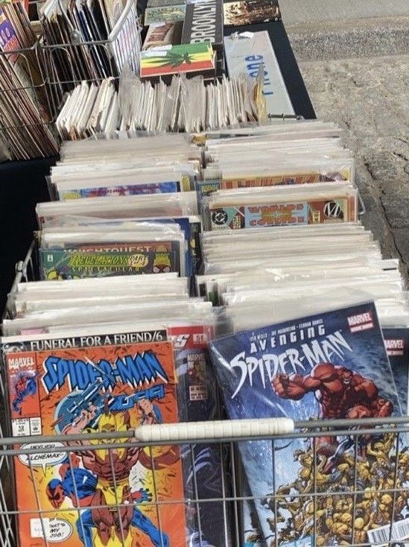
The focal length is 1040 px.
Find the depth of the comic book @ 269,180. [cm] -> 117.0 cm
